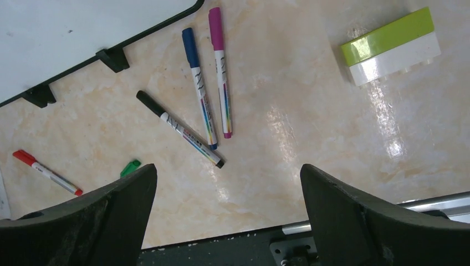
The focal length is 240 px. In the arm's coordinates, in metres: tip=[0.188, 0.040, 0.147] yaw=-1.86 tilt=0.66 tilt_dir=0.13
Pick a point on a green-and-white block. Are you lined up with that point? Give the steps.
Green-and-white block: pixel (390, 45)
Where the gripper would land if it went straight down: (267, 121)
Offset right in the image ≈ 0.105 m
Offset up in the image ≈ 0.078 m
Image right, in the arm's axes = (cos(yaw), sin(yaw)) = (cos(-1.86), sin(-1.86)) = (-0.285, -0.958)
Image up, in the arm's axes = (-sin(yaw), cos(yaw)) = (0.958, -0.285)
Move = offset right · image right + offset up · image up = 0.105 · (-0.285, -0.958) + 0.078 · (0.958, -0.285) = (0.045, -0.123) m
New position = tip + move = (0.188, 0.040) + (0.045, -0.123) = (0.233, -0.083) m
Length of the move = √(0.045² + (-0.123)²) = 0.131 m
Lined up (within 0.02 m)? 0.131 ≥ 0.02, so no
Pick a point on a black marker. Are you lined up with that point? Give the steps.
Black marker: pixel (179, 129)
Where the gripper would land if it went straight down: (267, 121)
Offset right in the image ≈ -0.109 m
Offset up in the image ≈ -0.017 m
Image right, in the arm's axes = (cos(yaw), sin(yaw)) = (cos(-1.86), sin(-1.86)) = (-0.285, -0.958)
Image up, in the arm's axes = (-sin(yaw), cos(yaw)) = (0.958, -0.285)
Move = offset right · image right + offset up · image up = -0.109 · (-0.285, -0.958) + (-0.017) · (0.958, -0.285) = (0.015, 0.109) m
New position = tip + move = (0.188, 0.040) + (0.015, 0.109) = (0.203, 0.149) m
Length of the move = √(0.015² + 0.109²) = 0.110 m
Lined up (within 0.02 m)? 0.110 ≥ 0.02, so no
